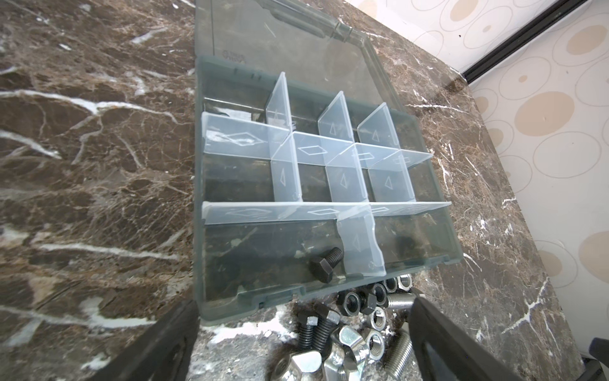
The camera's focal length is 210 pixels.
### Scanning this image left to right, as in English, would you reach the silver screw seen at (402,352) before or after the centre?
After.

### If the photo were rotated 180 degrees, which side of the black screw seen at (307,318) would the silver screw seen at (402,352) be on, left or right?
Left.

